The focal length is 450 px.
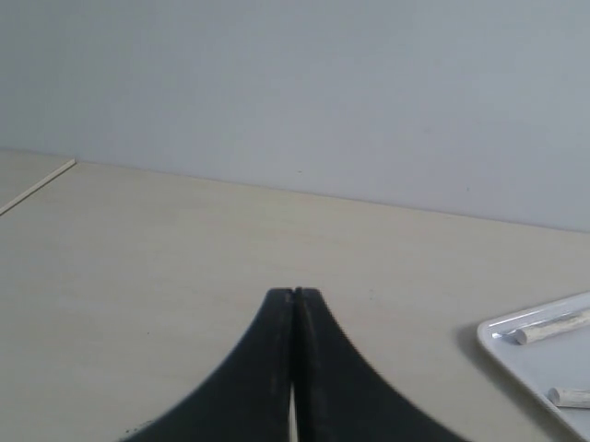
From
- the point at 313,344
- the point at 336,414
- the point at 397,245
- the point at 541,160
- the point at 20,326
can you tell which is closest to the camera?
the point at 336,414

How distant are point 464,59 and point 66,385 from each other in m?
0.574

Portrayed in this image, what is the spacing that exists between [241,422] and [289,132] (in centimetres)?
62.5

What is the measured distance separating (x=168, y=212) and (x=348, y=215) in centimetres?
25.4

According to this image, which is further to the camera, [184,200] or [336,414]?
[184,200]

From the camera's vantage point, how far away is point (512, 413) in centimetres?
37.0

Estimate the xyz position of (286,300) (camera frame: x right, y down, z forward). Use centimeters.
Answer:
(-0.2, 2.3, 10.6)

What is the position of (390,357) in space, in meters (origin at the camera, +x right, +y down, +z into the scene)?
(0.087, 0.142, 0.411)

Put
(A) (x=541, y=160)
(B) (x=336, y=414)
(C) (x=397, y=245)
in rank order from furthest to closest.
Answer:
(A) (x=541, y=160), (C) (x=397, y=245), (B) (x=336, y=414)

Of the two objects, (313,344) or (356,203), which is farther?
(356,203)

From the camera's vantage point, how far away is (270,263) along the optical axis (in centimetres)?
52.5

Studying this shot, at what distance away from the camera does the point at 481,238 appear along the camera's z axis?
0.647 m

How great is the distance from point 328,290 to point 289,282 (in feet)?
0.141

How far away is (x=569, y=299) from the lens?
1.685 ft

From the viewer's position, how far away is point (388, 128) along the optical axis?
2.154ft

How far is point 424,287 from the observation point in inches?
20.33

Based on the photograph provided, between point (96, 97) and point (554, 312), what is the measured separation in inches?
25.92

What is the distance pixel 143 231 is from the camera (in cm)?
55.9

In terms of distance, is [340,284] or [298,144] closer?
[340,284]

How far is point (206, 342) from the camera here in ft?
1.322

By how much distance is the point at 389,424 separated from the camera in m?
0.062

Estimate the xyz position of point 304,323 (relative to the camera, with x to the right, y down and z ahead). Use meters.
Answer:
(0.002, 0.026, 0.095)

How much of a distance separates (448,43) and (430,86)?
0.057 metres
